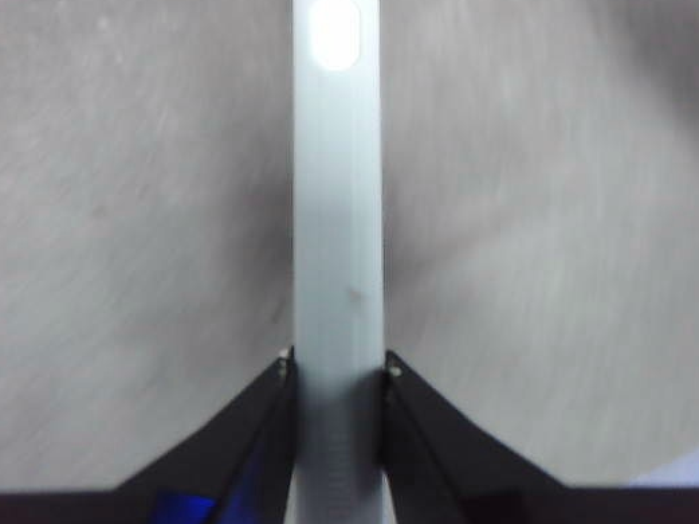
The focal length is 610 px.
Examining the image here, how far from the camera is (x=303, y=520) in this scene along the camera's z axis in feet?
0.382

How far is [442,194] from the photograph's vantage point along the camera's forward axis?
370 millimetres

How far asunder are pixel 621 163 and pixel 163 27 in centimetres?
31.1

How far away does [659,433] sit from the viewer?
32.6cm

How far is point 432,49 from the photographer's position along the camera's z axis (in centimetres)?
40.6

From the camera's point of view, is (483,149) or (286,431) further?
(483,149)

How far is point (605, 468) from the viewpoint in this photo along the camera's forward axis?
319mm

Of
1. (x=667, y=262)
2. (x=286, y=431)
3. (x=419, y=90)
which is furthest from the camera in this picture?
(x=419, y=90)

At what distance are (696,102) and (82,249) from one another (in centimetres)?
39.2

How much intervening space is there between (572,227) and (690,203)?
7.4 cm

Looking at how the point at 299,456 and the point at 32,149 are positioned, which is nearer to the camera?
the point at 299,456

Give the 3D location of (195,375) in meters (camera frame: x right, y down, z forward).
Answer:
(-0.084, 0.062, 0.331)

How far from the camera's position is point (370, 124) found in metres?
0.116

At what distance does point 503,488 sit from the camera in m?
0.079

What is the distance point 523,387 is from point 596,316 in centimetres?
6.0

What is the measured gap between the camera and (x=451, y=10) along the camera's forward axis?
41.7 centimetres

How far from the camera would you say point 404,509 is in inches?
4.31

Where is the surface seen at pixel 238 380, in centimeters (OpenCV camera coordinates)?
(-6.0, 6.4, 33.0)

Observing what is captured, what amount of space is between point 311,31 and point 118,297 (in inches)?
10.62

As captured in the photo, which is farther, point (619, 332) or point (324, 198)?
point (619, 332)

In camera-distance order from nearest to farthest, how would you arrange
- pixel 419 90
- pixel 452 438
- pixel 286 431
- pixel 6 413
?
pixel 452 438
pixel 286 431
pixel 6 413
pixel 419 90

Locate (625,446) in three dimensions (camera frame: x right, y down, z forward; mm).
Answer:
(144, 96, 323)

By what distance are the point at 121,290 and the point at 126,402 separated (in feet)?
0.207
